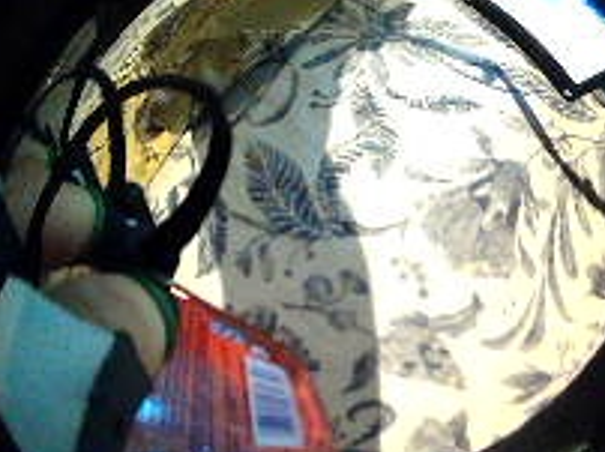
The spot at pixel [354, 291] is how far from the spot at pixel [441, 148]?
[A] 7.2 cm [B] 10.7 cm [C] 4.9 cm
B

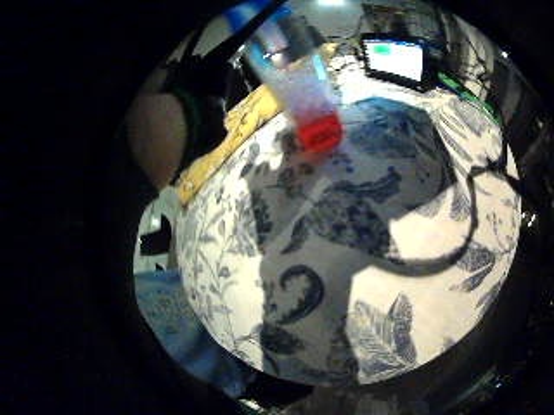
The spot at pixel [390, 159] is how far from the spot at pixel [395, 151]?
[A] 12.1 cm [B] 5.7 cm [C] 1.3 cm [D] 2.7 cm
C

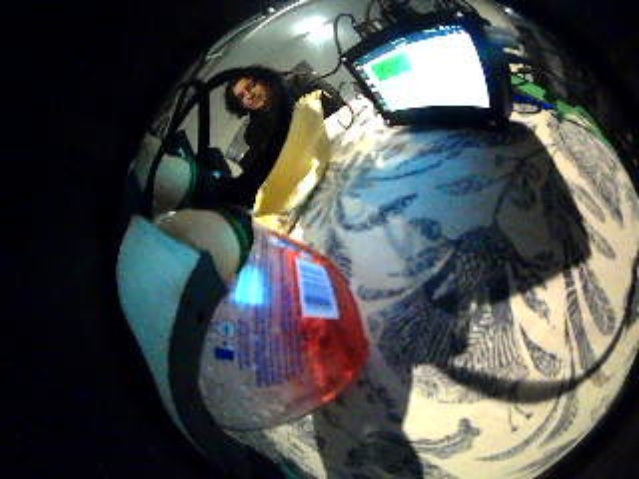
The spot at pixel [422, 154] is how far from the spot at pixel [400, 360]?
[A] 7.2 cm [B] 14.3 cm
B

